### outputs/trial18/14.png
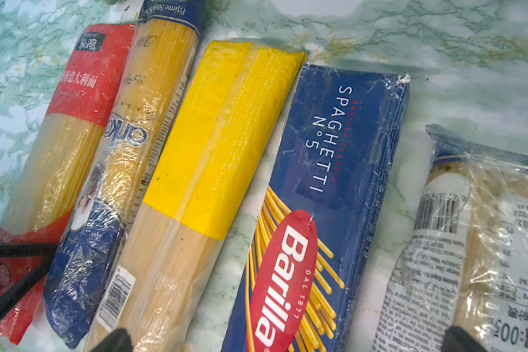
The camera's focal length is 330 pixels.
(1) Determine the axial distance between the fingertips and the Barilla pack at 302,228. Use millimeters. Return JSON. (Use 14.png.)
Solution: {"answer_mm": 94}
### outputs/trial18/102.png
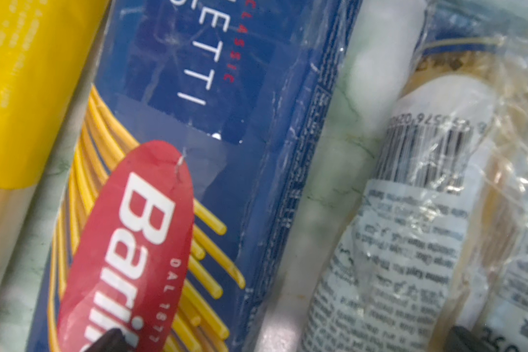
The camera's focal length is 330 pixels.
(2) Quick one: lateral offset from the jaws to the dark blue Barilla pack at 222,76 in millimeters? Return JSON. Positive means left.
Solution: {"left_mm": 16}
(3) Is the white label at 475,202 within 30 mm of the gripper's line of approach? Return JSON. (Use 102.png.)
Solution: {"answer": false}
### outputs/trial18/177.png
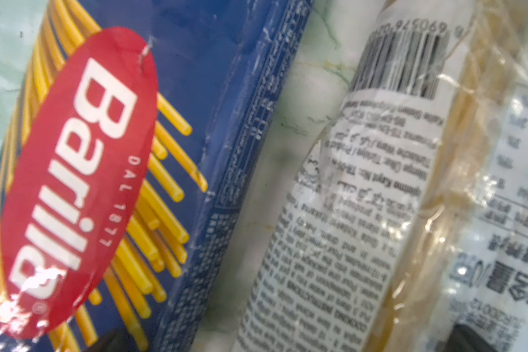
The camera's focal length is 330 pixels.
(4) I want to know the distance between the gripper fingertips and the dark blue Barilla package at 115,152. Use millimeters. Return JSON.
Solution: {"answer_mm": 69}
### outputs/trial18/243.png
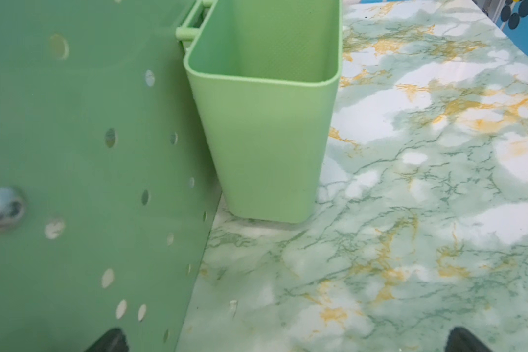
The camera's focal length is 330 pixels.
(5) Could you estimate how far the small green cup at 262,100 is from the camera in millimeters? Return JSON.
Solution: {"answer_mm": 130}
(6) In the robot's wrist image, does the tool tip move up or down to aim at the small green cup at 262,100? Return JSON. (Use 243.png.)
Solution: {"answer": "up"}
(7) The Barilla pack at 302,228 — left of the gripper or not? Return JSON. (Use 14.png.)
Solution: {"answer": false}
